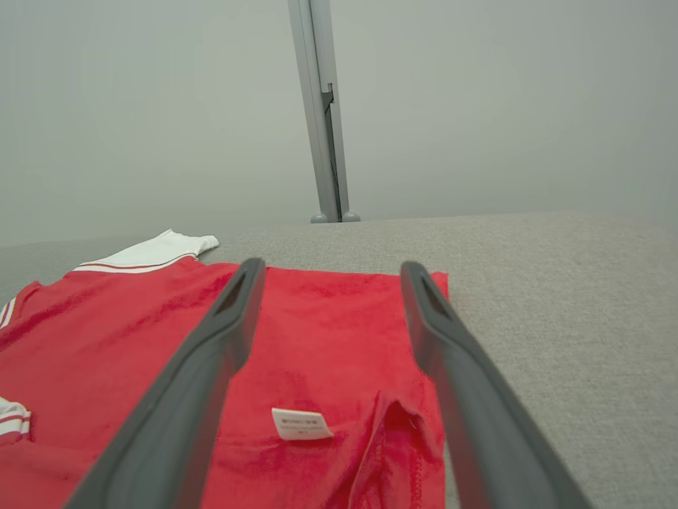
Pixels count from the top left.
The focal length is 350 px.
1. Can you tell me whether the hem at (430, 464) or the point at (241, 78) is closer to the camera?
The hem at (430, 464)
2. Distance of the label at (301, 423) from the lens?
Around 170 mm
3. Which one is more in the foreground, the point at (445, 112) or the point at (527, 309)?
The point at (527, 309)
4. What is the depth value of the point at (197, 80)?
Around 630 mm
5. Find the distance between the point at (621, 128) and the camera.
Around 583 mm
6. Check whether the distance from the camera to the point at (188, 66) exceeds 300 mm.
Yes
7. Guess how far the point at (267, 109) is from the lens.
Around 644 mm
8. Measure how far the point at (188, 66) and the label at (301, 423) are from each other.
Around 672 mm
